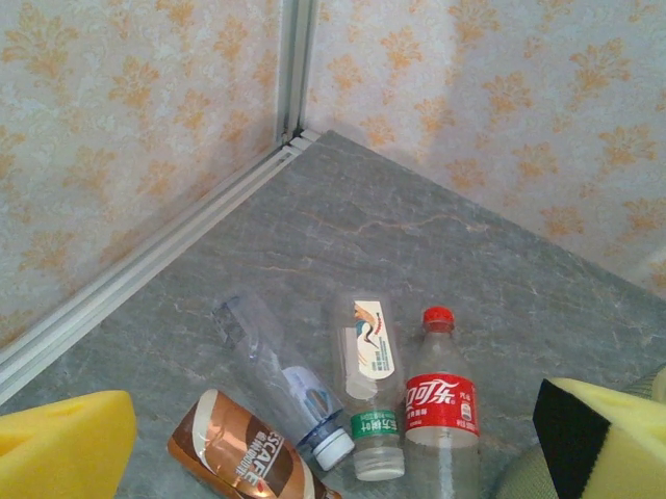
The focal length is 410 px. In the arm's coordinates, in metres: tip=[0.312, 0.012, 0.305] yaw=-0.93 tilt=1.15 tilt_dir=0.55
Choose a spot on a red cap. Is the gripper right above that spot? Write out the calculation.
Red cap: at (435, 316)
Where the gripper would land: below the image
Gap right in the image ≈ 0.151 m
Gap up in the image ≈ 0.181 m
Image right, in the arm's axes = (cos(yaw), sin(yaw)) = (cos(-0.93), sin(-0.93)) = (0.598, -0.802)
Image up, in the arm's axes = (-sin(yaw), cos(yaw)) = (0.802, 0.598)
Move = gap right × image right + gap up × image up = 0.151 × (0.598, -0.802) + 0.181 × (0.802, 0.598) = (0.235, -0.013) m
Goal = tip + move = (0.312, 0.012) + (0.235, -0.013) = (0.547, -0.001) m
Distance to move = √(0.235² + (-0.013)²) = 0.235 m
Lined up (within 0.02 m)? 0.235 ≥ 0.02, so no
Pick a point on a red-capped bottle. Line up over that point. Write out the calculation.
Red-capped bottle: at (442, 423)
Where the gripper would land: below the image
Gap right in the image ≈ 0.133 m
Gap up in the image ≈ 0.070 m
Image right, in the arm's axes = (cos(yaw), sin(yaw)) = (cos(-0.93), sin(-0.93)) = (0.598, -0.802)
Image up, in the arm's axes = (-sin(yaw), cos(yaw)) = (0.802, 0.598)
Move = gap right × image right + gap up × image up = 0.133 × (0.598, -0.802) + 0.070 × (0.802, 0.598) = (0.136, -0.065) m
Goal = tip + move = (0.312, 0.012) + (0.136, -0.065) = (0.448, -0.053) m
Distance to move = √(0.136² + (-0.065)²) = 0.151 m
Already lined up (within 0.02 m)? 0.151 ≥ 0.02, so no
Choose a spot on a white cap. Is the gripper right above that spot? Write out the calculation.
White cap: at (331, 451)
Where the gripper would land: below the image
Gap right in the image ≈ 0.044 m
Gap up in the image ≈ 0.049 m
Image right, in the arm's axes = (cos(yaw), sin(yaw)) = (cos(-0.93), sin(-0.93)) = (0.598, -0.802)
Image up, in the arm's axes = (-sin(yaw), cos(yaw)) = (0.802, 0.598)
Move = gap right × image right + gap up × image up = 0.044 × (0.598, -0.802) + 0.049 × (0.802, 0.598) = (0.066, -0.006) m
Goal = tip + move = (0.312, 0.012) + (0.066, -0.006) = (0.378, 0.006) m
Distance to move = √(0.066² + (-0.006)²) = 0.066 m
Lined up (within 0.02 m)? 0.066 ≥ 0.02, so no
